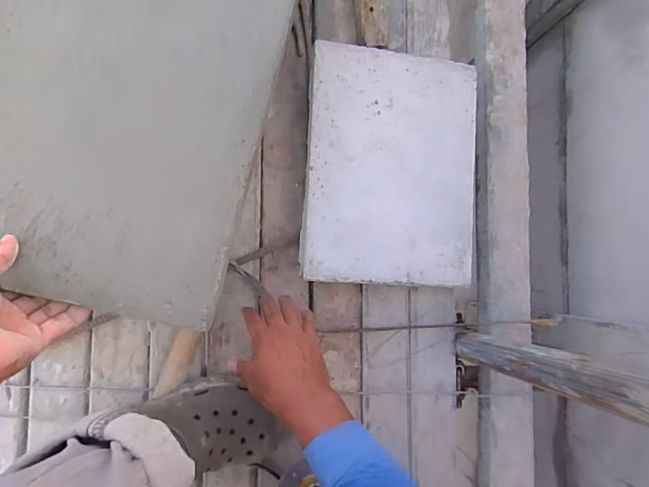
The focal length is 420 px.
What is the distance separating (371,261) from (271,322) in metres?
0.175

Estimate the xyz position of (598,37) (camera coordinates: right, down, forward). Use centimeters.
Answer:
(58.0, -43.7, 90.2)

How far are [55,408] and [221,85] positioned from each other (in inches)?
19.87

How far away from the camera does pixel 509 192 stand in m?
0.710

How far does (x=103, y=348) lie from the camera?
61.3 centimetres

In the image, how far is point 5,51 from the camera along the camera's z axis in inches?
19.16

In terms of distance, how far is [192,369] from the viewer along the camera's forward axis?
629mm

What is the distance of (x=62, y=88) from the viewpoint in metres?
0.484

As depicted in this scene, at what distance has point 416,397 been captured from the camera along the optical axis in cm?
68.3

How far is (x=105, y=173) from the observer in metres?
0.460

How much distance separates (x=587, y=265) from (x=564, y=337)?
0.159m

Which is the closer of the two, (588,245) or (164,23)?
(164,23)

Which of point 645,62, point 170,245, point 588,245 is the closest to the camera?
point 170,245

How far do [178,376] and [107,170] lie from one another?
0.313 m

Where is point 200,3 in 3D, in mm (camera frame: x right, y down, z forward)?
(-157, -304, 534)

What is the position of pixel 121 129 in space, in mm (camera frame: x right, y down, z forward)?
(-232, -130, 479)

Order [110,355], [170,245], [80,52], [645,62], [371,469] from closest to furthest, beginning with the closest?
1. [371,469]
2. [170,245]
3. [80,52]
4. [110,355]
5. [645,62]

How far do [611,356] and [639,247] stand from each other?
211 mm

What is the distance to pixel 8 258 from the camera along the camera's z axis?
406mm

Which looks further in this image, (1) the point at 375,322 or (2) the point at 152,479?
(1) the point at 375,322

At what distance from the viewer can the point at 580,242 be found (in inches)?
36.43

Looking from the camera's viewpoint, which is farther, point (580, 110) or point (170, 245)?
point (580, 110)

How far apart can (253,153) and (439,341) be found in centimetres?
42.3
